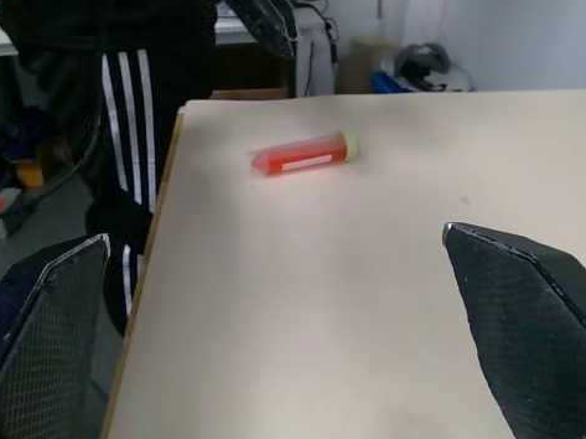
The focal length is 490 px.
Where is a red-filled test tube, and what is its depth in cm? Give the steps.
Position in the image: (337, 146)
Opposite edges: (251, 163), (357, 143)
Size in the image = sqrt((357 - 251)^2 + (163 - 143)^2) = 108 px
Physical size ≈ 11.6 cm
Distance from the camera = focal length * physical size / size in the image = 490 * 11.6 / 108 = 52.6 cm
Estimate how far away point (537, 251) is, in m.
0.077
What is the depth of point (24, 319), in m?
0.066
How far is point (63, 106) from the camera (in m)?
0.830
